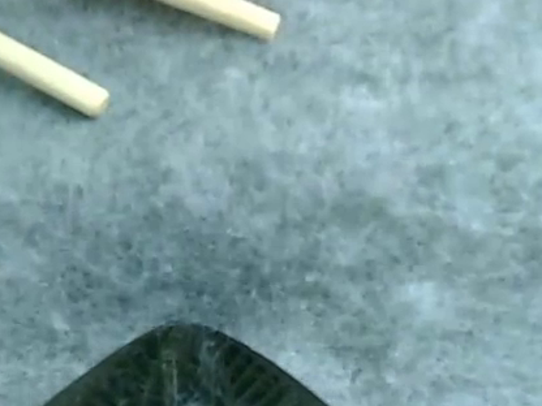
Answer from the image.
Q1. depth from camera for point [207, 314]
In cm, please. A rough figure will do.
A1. 11 centimeters.

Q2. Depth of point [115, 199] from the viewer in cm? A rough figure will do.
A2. 11 centimeters.

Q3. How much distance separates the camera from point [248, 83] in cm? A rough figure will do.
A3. 11 centimeters.

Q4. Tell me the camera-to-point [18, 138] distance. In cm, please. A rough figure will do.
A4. 11 centimeters.

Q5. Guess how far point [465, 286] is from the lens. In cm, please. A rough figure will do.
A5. 11 centimeters.

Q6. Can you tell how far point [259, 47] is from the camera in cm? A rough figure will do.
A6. 11 centimeters.

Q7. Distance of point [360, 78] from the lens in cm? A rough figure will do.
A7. 11 centimeters.

